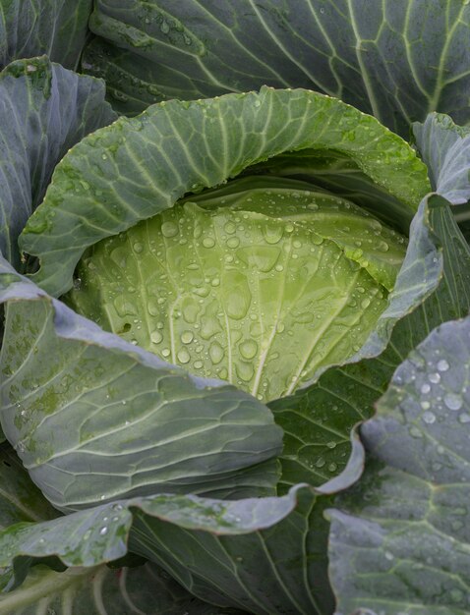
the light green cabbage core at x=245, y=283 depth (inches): 25.0
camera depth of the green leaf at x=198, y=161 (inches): 24.7
